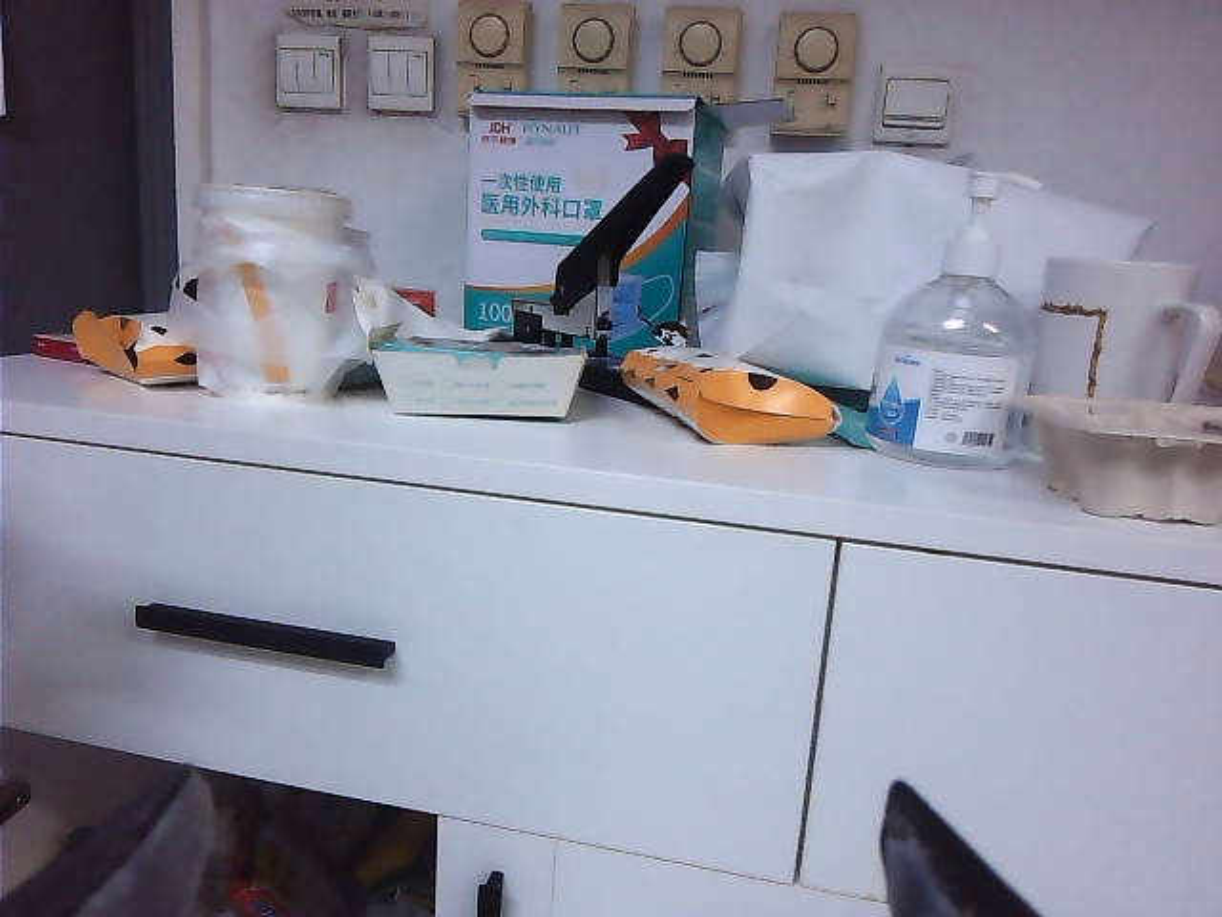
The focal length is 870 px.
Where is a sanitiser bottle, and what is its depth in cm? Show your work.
Position in the image: (951, 371)
Endpoints: (934, 462), (992, 174)
Size in the image = sqrt((992 - 934)**2 + (462 - 174)**2) = 294 px
True size ~ 16.4 cm
Depth = focal length * true size / size in the image = 870 * 16.4 / 294 = 48.5 cm
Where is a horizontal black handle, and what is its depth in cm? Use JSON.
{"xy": [167, 619], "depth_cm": 48.1}
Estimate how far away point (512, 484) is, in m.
0.438
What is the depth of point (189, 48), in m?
1.128
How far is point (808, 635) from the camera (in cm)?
42.1
